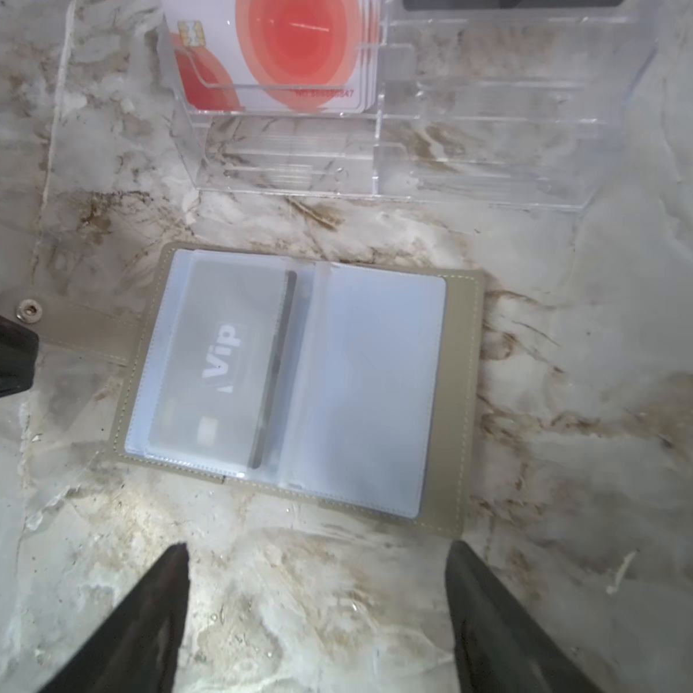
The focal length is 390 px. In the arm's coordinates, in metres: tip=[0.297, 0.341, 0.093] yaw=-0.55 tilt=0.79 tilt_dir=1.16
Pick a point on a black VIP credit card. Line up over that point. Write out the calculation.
Black VIP credit card: at (231, 323)
Spot straight below the gripper: (342, 530)
Error right in the picture ≈ -0.052 m
Error up in the picture ≈ 0.084 m
Picture right, in the arm's axes = (cos(yaw), sin(yaw)) = (cos(-0.55), sin(-0.55)) = (0.853, -0.523)
Picture up, in the arm's axes = (-sin(yaw), cos(yaw)) = (0.523, 0.853)
Move = error right · picture right + error up · picture up = -0.052 · (0.853, -0.523) + 0.084 · (0.523, 0.853) = (0.000, 0.099) m
Target = tip + move = (0.297, 0.341) + (0.000, 0.099) = (0.297, 0.440) m
Distance to move = √(0.000² + 0.099²) = 0.099 m
Lined up to begin with (within 0.02 m)? 0.099 ≥ 0.02, so no
